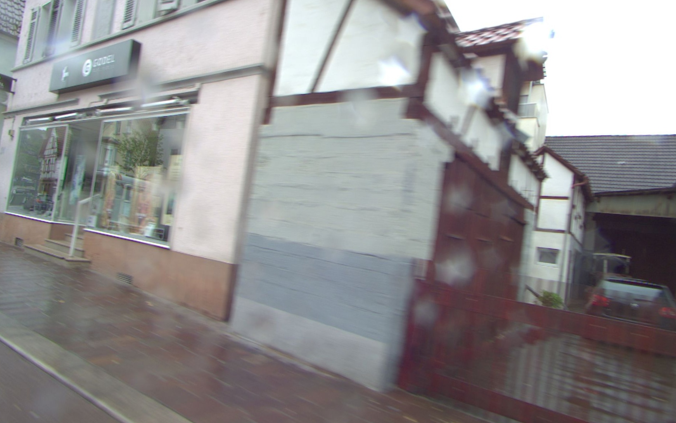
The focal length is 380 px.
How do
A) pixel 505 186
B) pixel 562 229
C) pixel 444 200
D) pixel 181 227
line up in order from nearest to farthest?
pixel 444 200, pixel 181 227, pixel 505 186, pixel 562 229

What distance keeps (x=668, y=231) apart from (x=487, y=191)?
18217 millimetres

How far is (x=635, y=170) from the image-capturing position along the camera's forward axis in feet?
70.2

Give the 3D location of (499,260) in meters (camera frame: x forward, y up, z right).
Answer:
(6.91, -0.86, 2.97)

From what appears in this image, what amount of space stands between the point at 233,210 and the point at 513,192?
5099 millimetres

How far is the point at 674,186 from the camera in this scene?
16034 millimetres

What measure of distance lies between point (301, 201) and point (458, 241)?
2223 mm

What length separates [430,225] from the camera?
13.9ft

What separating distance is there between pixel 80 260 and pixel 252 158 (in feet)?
14.7

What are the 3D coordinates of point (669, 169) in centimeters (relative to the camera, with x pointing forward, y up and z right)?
(2065, 223, 1831)

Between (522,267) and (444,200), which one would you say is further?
(522,267)

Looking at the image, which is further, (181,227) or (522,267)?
(522,267)

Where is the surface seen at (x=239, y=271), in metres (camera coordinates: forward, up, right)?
(5.38, -0.80, -1.38)

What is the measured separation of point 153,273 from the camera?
6226 millimetres

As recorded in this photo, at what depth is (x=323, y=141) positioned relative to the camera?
175 inches

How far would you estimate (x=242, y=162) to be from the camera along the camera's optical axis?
18.1 ft

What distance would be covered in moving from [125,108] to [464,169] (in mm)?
6390

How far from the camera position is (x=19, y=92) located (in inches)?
431

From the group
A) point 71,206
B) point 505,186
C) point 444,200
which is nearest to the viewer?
point 444,200

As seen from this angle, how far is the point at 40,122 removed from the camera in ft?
32.5

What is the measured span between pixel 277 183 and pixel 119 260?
3.99 metres

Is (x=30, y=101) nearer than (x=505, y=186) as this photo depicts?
No

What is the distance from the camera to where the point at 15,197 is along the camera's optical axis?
10.4 metres
